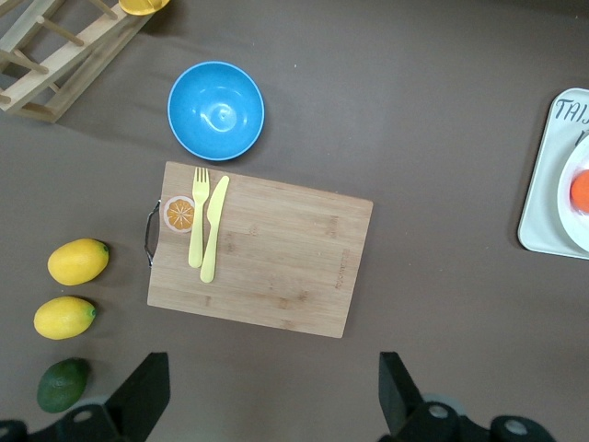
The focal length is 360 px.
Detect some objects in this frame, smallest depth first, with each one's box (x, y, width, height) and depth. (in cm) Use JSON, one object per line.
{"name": "yellow lemon", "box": [48, 238, 61, 47], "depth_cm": 53.1}
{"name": "wooden rack", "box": [0, 0, 152, 122], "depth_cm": 53.6}
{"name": "blue bowl", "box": [167, 61, 97, 100], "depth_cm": 53.9}
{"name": "yellow lemon", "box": [33, 296, 63, 44], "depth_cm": 54.3}
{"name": "yellow fork", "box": [189, 168, 21, 100], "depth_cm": 55.2}
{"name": "yellow knife", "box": [201, 176, 28, 107], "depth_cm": 55.7}
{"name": "green avocado", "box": [37, 358, 53, 55], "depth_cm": 55.8}
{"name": "orange slice", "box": [163, 195, 31, 38], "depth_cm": 55.8}
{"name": "wooden cutting board", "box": [147, 162, 226, 176], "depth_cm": 57.8}
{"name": "white tray", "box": [518, 88, 71, 172], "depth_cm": 59.7}

